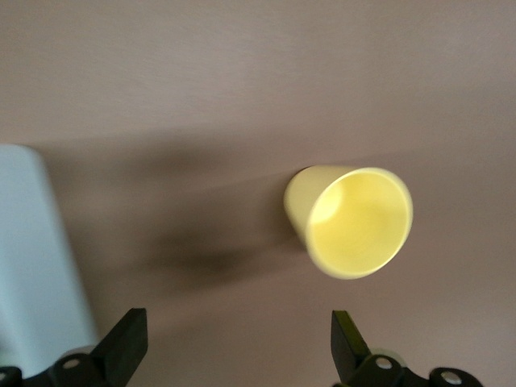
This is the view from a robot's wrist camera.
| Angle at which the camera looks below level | 71 deg |
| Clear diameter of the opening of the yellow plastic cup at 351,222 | 7.4 cm |
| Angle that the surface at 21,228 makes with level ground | 1 deg |
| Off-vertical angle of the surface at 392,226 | 14 deg |
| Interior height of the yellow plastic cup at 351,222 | 7.0 cm |
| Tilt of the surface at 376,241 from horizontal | 78 deg |
